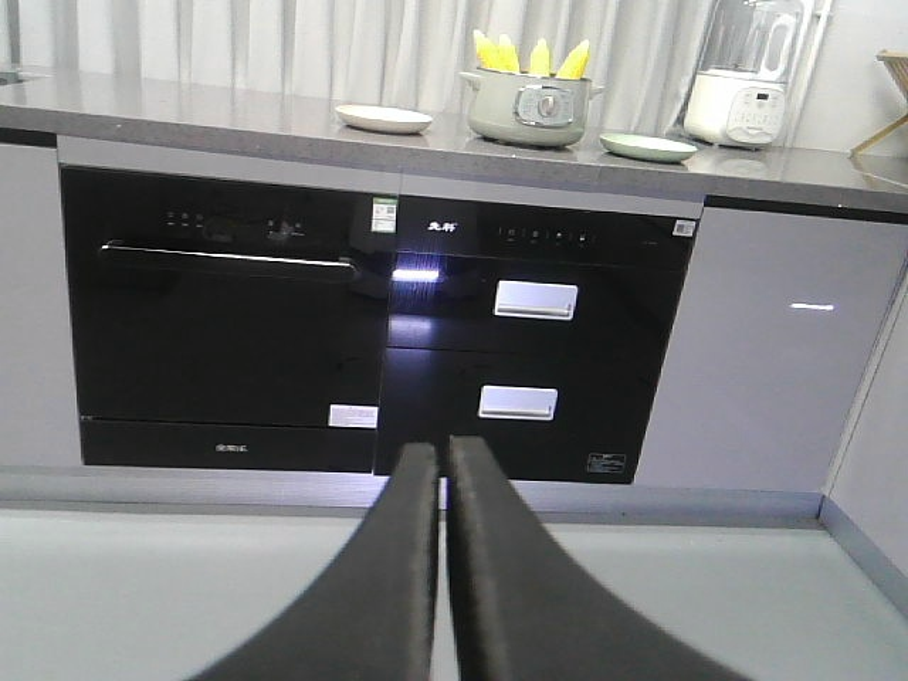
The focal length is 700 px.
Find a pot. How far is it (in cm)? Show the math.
Position in the image: (518, 107)
Edges: (525, 144), (532, 75)
Span in pixels = √((532 − 525)² + (144 − 75)²) = 69 px
Physical span ≈ 12.8 cm
Depth = focal length × physical span / span in pixels = 700 × 12.8 / 69 = 129.9 cm
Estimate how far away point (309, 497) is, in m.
1.540
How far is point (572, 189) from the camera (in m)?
1.332
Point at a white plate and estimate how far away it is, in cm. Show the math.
Position in the image: (376, 124)
Edges: (337, 114), (429, 124)
Span in pixels = √((429 − 337)² + (124 − 114)²) = 93 px
Physical span ≈ 17.9 cm
Depth = focal length × physical span / span in pixels = 700 × 17.9 / 93 = 134.7 cm
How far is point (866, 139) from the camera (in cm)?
200.1
